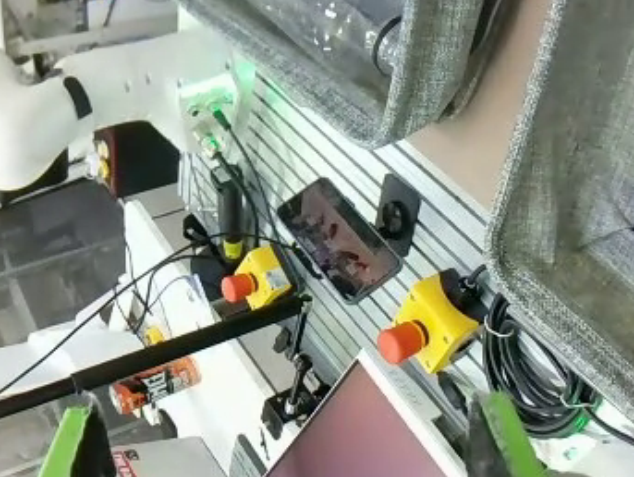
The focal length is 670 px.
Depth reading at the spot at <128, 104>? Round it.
35 inches
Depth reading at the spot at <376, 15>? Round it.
18 inches
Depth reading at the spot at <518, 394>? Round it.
25 inches
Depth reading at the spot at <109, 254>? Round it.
149 inches
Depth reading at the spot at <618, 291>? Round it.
14 inches
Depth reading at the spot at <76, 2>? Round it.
90 inches
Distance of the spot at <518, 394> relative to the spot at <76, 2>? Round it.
88 inches
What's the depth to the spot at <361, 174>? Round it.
31 inches
